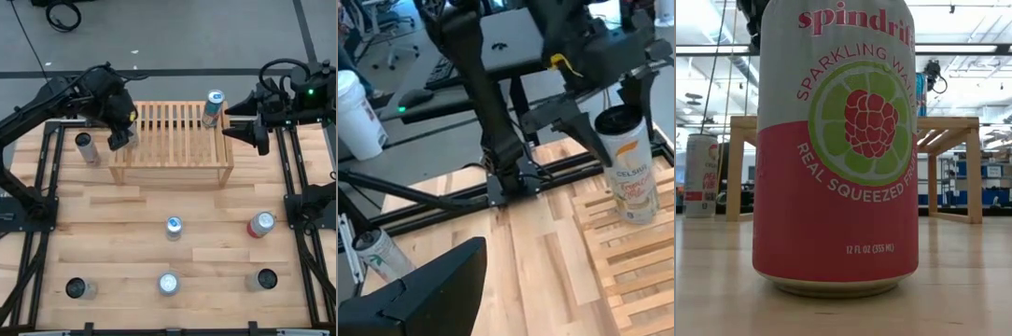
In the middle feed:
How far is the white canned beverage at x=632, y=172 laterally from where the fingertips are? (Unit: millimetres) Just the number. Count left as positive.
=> -83
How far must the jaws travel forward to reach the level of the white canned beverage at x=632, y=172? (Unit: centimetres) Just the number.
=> 28.5
